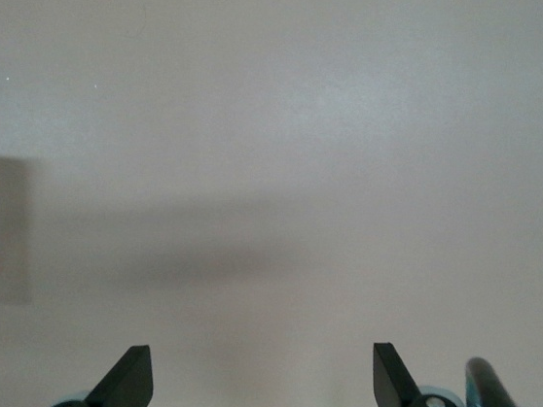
Query: Please verify whether the lens is less than 0.4 m from the surface at [52, 345]. (yes/no)
Result: No
Query: If I'm looking through this camera, how far away is the surface at [409, 308] (metres)? Tell me briefly.
Result: The depth is 0.635 m.
Query: Now determine: the surface at [28, 353] or the surface at [342, 25], which is farther from the camera? Tell me briefly.
Result: Farther: the surface at [28, 353]
Query: What's the z-distance of the surface at [172, 266] from the camera (metres)? Tell me briefly.
Result: About 0.649 m from the camera.
Query: What's the camera depth reading for the surface at [528, 126] (metres)? Tell me briefly.
Result: About 0.576 m.
Query: What distance is the surface at [12, 238] from the camera at (metres)? Tell me briefly.
Result: Its depth is about 0.658 m.
Query: What distance is there between the surface at [12, 238] and the surface at [28, 353] (metres)? Tell me briefly.
Result: About 0.216 m.
